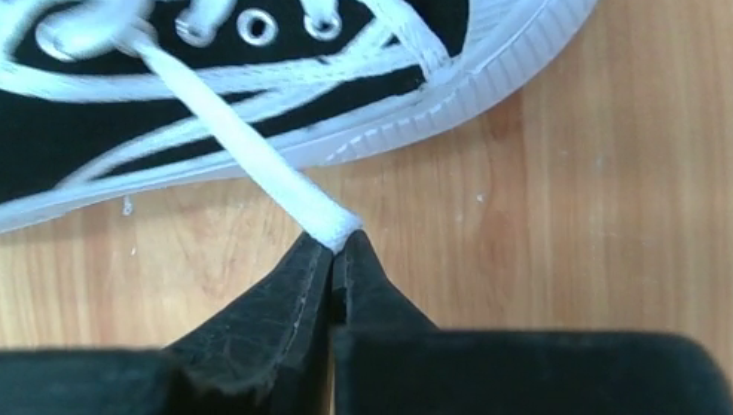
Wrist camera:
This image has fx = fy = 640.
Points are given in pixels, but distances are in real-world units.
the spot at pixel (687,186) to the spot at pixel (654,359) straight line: 0.195 m
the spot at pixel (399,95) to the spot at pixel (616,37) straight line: 0.088 m
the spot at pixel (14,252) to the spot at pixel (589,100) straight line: 0.204 m
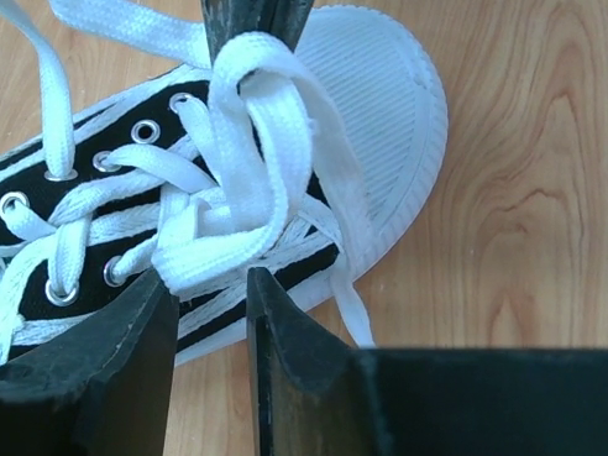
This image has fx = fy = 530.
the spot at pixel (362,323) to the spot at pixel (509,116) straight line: 0.099 m
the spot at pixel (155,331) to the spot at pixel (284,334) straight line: 0.037 m
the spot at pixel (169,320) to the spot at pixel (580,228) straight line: 0.159 m
